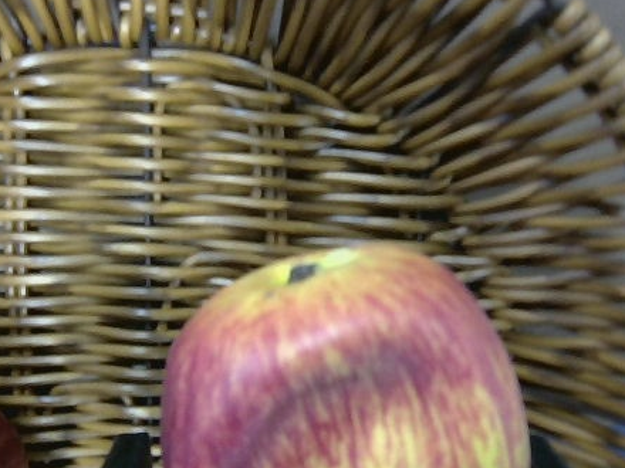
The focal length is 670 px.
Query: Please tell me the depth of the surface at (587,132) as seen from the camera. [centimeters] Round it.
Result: 15 centimeters
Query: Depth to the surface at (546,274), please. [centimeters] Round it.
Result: 17 centimeters
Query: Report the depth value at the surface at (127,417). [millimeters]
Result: 180 millimeters
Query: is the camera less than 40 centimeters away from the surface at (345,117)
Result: yes
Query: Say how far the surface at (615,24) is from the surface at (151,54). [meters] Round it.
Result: 0.12 meters
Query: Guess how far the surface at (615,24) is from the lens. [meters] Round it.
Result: 0.17 meters
